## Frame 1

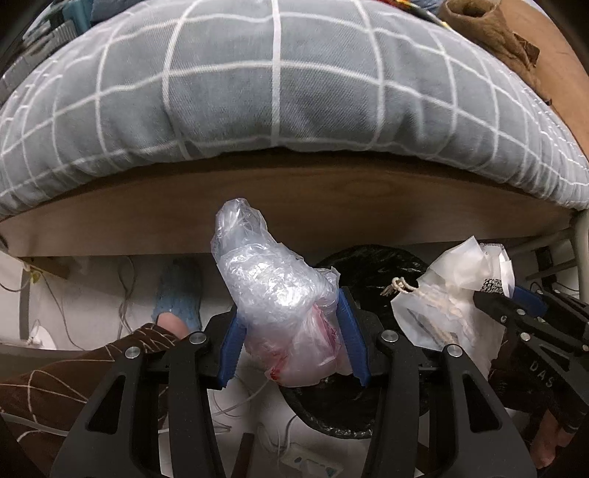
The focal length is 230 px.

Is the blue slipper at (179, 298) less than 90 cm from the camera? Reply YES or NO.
YES
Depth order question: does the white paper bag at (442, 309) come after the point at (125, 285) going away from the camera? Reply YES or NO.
NO
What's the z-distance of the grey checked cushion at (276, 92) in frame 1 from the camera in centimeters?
7.7 cm
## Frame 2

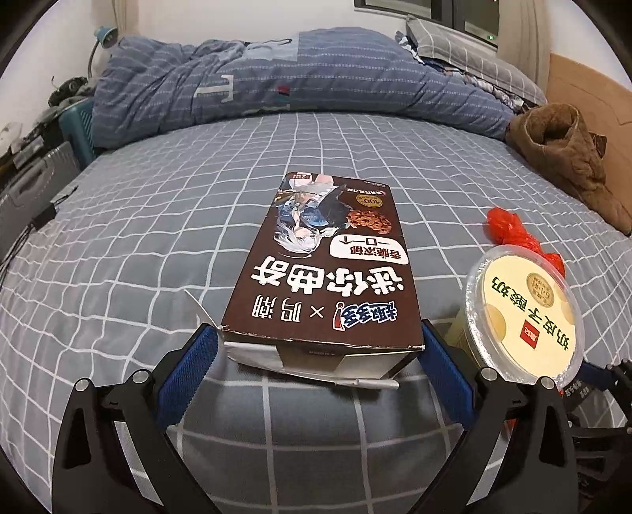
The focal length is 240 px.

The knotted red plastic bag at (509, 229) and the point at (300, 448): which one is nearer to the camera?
The point at (300, 448)
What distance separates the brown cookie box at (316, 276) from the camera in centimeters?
11.8 cm
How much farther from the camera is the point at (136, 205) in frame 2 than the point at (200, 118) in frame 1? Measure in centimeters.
19.1 cm
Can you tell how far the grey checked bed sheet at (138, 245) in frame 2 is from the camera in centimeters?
20.3 cm
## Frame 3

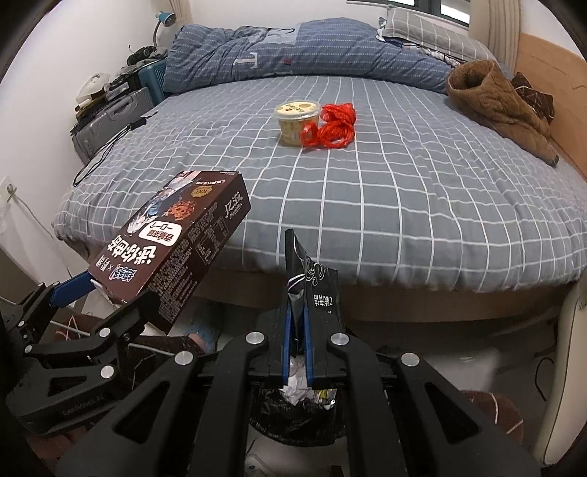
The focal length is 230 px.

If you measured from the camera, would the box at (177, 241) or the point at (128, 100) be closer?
The box at (177, 241)
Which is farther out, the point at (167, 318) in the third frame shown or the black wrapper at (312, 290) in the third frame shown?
The point at (167, 318) in the third frame shown
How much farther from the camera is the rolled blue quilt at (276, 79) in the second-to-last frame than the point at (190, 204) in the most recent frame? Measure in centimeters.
35.3 cm
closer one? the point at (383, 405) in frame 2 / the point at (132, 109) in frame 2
The point at (383, 405) in frame 2
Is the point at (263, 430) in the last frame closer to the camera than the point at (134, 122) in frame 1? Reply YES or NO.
NO
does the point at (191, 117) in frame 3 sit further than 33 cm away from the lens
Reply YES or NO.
YES
